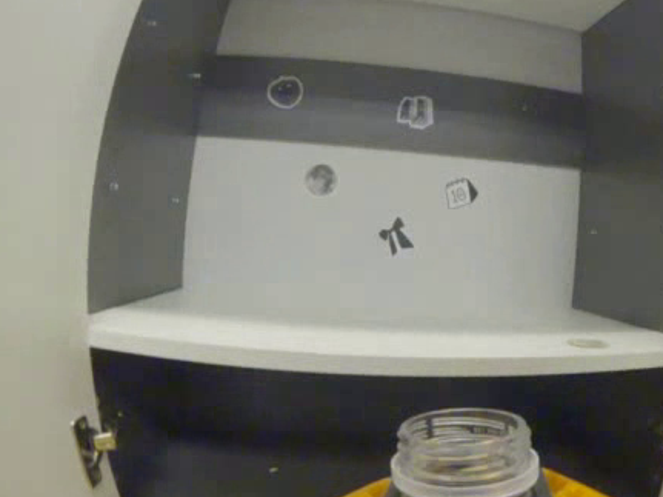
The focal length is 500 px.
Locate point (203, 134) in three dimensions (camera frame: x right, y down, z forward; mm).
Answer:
(-167, -157, 593)

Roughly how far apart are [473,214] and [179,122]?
0.376m

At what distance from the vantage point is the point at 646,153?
0.418 metres

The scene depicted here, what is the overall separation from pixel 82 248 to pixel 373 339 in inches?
9.39

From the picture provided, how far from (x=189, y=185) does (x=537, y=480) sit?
0.561 meters

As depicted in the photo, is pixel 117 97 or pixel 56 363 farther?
pixel 117 97

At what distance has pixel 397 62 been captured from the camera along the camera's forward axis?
0.587 m

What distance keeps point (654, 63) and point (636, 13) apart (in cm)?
9.8

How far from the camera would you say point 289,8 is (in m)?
0.583

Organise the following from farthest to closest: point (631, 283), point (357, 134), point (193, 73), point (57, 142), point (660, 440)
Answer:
point (357, 134) > point (193, 73) > point (631, 283) > point (660, 440) > point (57, 142)

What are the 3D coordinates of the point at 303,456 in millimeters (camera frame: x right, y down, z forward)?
(-46, 274, 535)

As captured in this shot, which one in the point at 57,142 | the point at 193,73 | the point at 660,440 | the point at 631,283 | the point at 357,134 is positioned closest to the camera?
the point at 57,142

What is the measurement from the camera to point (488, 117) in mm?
589

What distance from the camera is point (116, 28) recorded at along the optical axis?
288mm

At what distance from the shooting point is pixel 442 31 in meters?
0.584

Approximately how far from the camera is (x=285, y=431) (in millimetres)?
586

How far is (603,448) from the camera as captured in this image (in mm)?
438

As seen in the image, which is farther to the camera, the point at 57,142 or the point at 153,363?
the point at 153,363

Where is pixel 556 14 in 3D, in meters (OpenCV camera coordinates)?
(0.284, -0.362, 0.542)

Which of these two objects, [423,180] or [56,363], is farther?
[423,180]

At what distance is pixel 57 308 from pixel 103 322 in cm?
6.8

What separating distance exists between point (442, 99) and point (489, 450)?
0.560m

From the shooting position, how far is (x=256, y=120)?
0.592m
